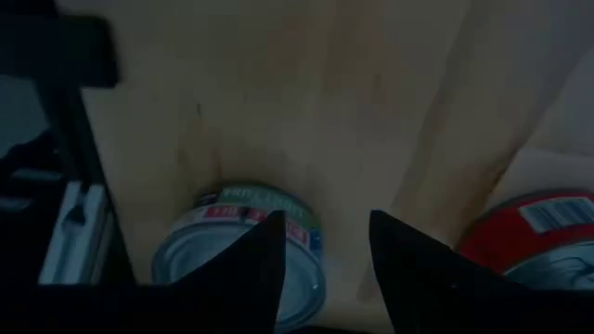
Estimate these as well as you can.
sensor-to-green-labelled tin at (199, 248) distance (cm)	14
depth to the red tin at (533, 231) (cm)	13
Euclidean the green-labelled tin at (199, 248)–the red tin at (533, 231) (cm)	15
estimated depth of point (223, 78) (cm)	12
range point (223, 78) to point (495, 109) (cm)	11
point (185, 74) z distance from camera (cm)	12
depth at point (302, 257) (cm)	13
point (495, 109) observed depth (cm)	12
